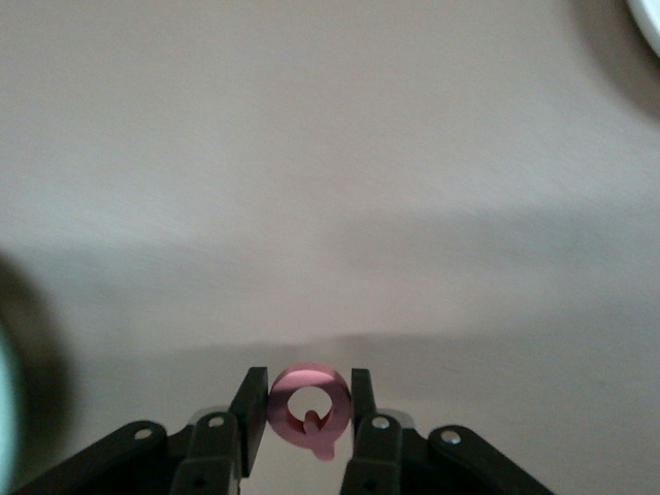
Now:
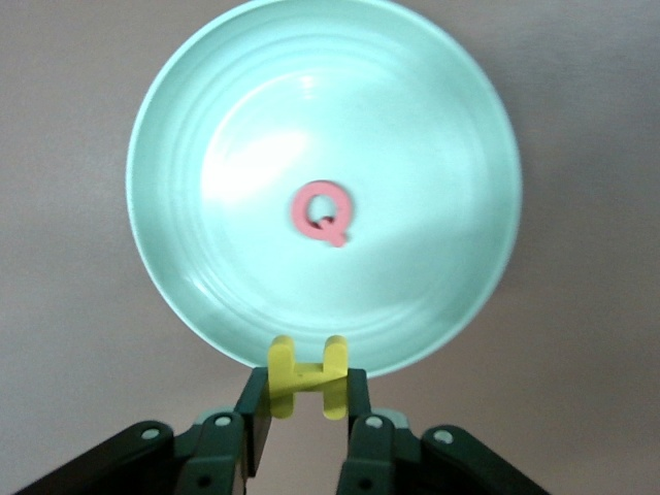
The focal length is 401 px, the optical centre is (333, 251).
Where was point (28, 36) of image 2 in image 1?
out of view
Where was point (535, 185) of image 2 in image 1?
[79, 427]
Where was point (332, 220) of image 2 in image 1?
out of view
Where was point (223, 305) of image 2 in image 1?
out of view
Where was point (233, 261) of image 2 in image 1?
out of view
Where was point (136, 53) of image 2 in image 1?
out of view
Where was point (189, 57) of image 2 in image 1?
out of view
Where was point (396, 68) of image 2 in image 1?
out of view
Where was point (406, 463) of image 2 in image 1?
on the gripper
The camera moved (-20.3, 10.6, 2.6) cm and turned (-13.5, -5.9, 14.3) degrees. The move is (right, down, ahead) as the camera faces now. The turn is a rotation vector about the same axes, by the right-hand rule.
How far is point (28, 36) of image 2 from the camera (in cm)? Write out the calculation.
Match in image 1: out of view, so can't triangulate
Depth by eye: about 21.2 cm
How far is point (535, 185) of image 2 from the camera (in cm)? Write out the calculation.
Match in image 1: (79, 427)
Lens distortion: small
Without the rotation = (79, 427) rotated by (13.5, 5.9, -14.3) degrees = (184, 362)
Disparity in x = 184 - 535 = -351 px
Pixels from centre = 184 - 333 = -149 px
Depth = (focal length * move right - pixels from centre * move ahead) / disparity = (401 * (-20.3) - (-149) * 2.6) / (-351) = (-8140.3 - (-387.4)) / (-351) = -7752.9 / (-351) = 22.1 cm
